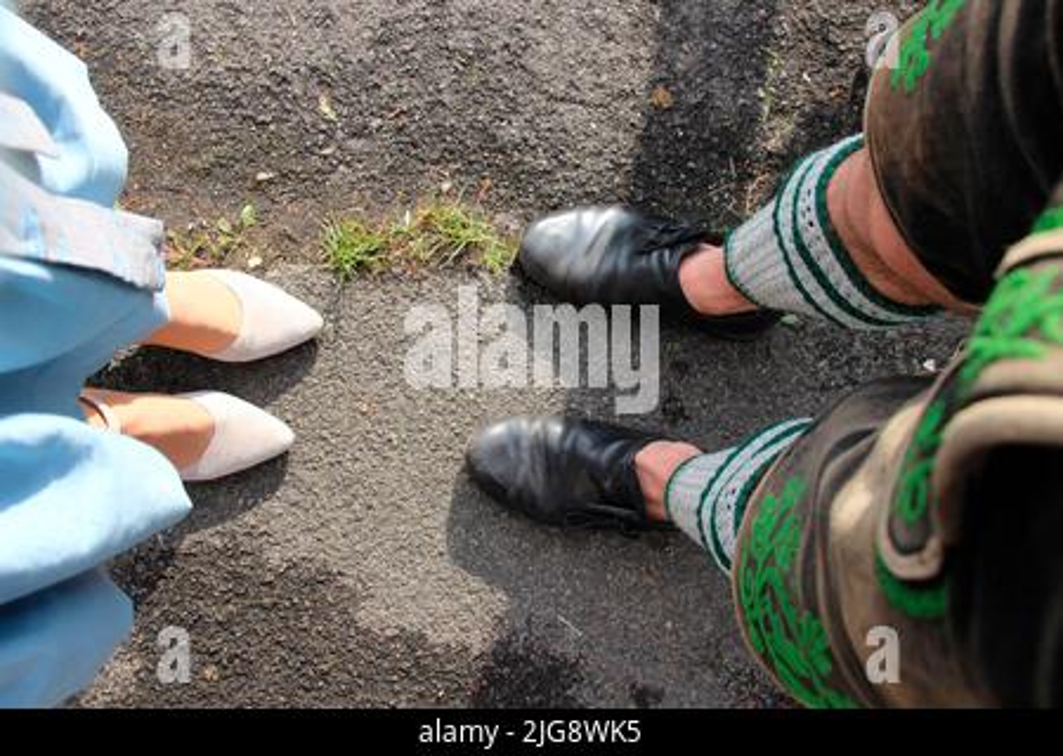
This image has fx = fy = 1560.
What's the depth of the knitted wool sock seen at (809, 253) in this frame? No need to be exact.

roughly 134 centimetres

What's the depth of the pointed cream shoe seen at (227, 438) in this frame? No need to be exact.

roughly 159 centimetres

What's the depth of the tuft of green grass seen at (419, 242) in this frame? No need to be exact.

roughly 165 centimetres

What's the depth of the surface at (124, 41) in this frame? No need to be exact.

roughly 167 centimetres

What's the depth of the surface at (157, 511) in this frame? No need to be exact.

roughly 133 centimetres

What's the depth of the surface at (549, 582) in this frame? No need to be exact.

roughly 161 centimetres

